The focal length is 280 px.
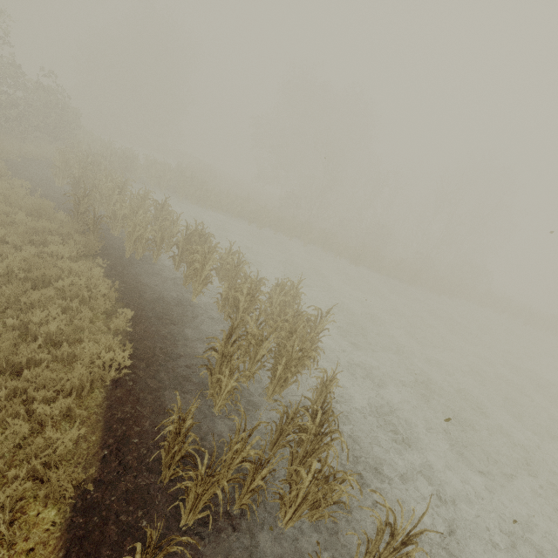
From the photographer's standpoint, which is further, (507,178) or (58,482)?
(507,178)

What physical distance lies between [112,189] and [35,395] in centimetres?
988

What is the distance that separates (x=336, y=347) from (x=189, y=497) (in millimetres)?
7579

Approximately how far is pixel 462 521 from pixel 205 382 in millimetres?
6294

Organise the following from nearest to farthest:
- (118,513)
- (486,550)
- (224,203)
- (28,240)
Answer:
(118,513) < (486,550) < (28,240) < (224,203)

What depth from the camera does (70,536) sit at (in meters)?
3.45

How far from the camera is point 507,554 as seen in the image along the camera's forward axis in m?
5.71

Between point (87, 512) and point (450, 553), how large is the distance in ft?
20.6

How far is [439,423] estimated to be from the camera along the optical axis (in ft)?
29.0

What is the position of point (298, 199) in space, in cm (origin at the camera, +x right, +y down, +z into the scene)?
(226, -918, 3209)

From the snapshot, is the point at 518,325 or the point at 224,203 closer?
the point at 224,203

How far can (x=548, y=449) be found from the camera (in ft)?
33.2

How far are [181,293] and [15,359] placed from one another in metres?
4.98

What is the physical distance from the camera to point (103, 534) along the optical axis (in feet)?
11.8

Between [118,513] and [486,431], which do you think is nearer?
[118,513]

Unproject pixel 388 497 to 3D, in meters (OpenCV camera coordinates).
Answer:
(2.25, 4.49, 5.74)

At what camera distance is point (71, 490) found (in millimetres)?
3523

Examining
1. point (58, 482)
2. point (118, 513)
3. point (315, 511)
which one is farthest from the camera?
point (315, 511)

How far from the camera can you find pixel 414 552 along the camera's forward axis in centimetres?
319

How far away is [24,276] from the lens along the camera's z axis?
683 cm

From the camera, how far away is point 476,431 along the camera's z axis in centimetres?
928
